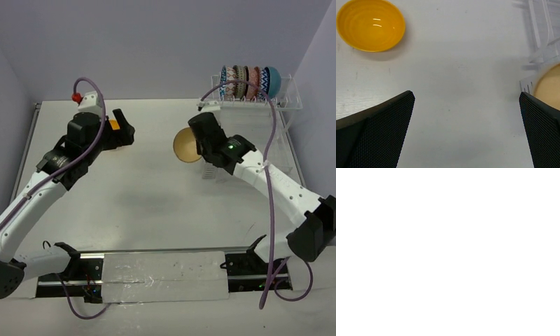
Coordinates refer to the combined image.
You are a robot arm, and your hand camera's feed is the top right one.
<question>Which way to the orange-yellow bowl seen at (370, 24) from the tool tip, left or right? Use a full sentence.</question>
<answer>The side of the gripper that the orange-yellow bowl seen at (370, 24) is on is the left.</answer>
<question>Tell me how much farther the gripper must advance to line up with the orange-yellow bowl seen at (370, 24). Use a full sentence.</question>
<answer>Ignoring sideways offset, the orange-yellow bowl seen at (370, 24) is ahead of the fingertips along the tool axis by 254mm.</answer>
